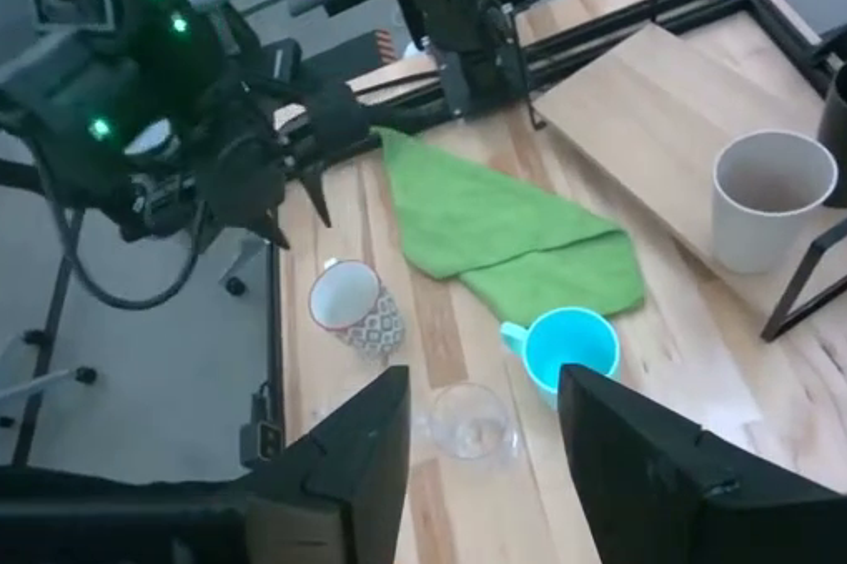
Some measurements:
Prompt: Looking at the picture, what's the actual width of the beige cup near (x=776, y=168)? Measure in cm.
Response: Close to 8.4 cm.

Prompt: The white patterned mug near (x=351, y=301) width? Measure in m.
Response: I'd say 0.075 m.

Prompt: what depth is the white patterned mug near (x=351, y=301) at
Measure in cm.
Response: I'd estimate 58.9 cm.

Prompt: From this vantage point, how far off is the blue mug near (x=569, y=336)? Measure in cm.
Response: Somewhere near 53.2 cm.

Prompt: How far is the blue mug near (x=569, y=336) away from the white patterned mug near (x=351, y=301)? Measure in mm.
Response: ~232 mm

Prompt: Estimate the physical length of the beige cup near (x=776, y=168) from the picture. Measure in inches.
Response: around 4.9 in

